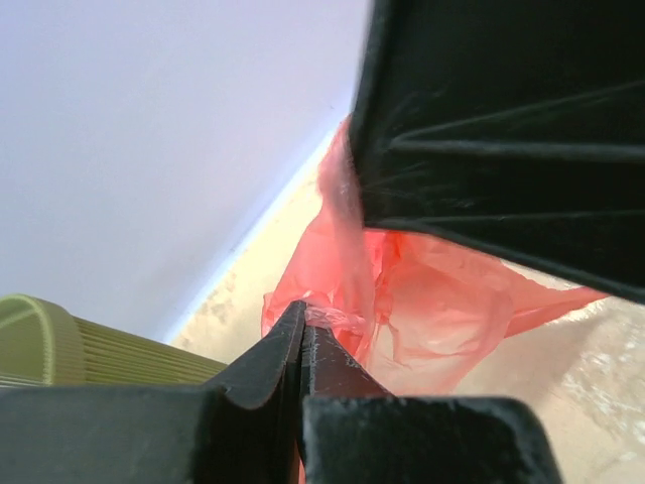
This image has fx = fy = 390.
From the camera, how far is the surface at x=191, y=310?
59.4 centimetres.
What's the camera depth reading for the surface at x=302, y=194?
57.7 centimetres.
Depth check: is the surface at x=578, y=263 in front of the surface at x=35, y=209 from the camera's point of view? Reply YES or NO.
YES.
